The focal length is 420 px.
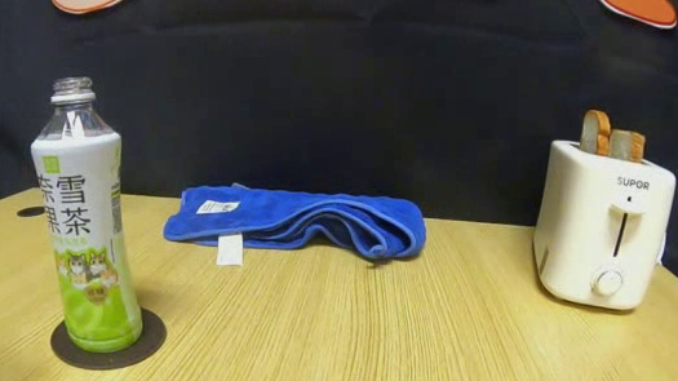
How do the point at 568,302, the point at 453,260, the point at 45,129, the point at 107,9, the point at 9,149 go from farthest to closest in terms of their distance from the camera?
1. the point at 9,149
2. the point at 107,9
3. the point at 453,260
4. the point at 568,302
5. the point at 45,129

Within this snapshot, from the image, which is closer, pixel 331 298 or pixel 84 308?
pixel 84 308

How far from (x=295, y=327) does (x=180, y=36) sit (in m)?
0.509

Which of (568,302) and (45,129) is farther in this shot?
(568,302)

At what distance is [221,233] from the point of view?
19.63 inches

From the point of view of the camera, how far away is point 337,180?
611 millimetres

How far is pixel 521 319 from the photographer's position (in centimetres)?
34.2

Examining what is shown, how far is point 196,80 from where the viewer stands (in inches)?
23.07

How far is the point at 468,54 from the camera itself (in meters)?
0.513

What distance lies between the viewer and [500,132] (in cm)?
54.3

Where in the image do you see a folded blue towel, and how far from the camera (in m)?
(293, 218), 0.507 m

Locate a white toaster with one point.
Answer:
(603,225)

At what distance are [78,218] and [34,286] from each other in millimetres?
214

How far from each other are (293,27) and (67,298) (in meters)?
0.484

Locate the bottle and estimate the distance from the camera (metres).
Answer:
(87, 238), 0.220 metres

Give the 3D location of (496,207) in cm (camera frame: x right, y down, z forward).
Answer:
(23.9, 2.4, 58.9)

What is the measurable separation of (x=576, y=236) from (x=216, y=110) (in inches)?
20.44

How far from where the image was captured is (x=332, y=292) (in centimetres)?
38.7

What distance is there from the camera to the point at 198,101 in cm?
59.8

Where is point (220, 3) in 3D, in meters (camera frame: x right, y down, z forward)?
(-0.157, -0.322, 0.541)
